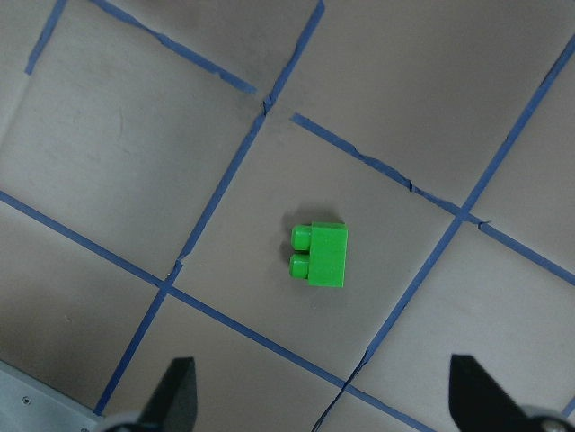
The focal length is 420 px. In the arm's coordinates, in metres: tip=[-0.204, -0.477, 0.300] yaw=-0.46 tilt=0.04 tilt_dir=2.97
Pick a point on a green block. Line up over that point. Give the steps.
Green block: at (320, 242)
Going straight down, the gripper lands at: (312, 240)
Gap right in the picture ≈ 0.008 m
Gap up in the picture ≈ -0.003 m
Picture right, in the arm's axes = (cos(yaw), sin(yaw)) = (cos(-0.46), sin(-0.46)) = (0.896, -0.444)
Picture up, in the arm's axes = (-sin(yaw), cos(yaw)) = (0.444, 0.896)
Move = gap right × picture right + gap up × picture up = 0.008 × (0.896, -0.444) + (-0.003) × (0.444, 0.896) = (0.006, -0.006) m
Goal = tip + move = (-0.204, -0.477) + (0.006, -0.006) = (-0.198, -0.483) m
Length of the move = √(0.006² + (-0.006)²) = 0.008 m
Lined up already (within 0.02 m)? 0.008 < 0.02, so yes
